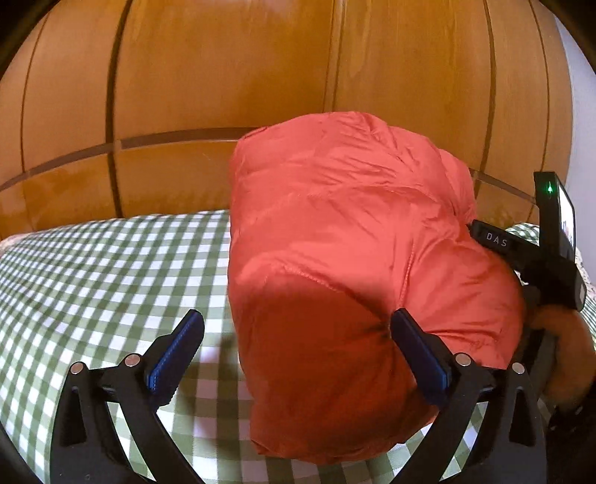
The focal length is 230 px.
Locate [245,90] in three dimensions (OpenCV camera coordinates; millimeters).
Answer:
(-76, -235, 273)

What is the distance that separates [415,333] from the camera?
79mm

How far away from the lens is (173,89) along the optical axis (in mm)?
249

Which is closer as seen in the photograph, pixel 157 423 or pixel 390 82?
pixel 157 423

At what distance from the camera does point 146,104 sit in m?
0.25

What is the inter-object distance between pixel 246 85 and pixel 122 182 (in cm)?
27.4

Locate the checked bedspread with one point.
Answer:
(93, 275)

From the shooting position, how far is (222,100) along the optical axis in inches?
10.88

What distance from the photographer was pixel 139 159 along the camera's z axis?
30.4cm

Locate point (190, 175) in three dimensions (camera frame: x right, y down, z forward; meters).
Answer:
(-0.176, -0.122, 0.336)

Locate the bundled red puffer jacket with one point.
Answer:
(346,260)

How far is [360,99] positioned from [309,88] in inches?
3.31

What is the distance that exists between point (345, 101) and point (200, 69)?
0.23 meters

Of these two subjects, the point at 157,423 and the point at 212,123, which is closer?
the point at 157,423

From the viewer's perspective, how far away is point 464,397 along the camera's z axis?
0.04 metres

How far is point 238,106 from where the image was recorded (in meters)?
0.29

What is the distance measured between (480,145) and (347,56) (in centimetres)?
34.0

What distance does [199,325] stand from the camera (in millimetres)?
97
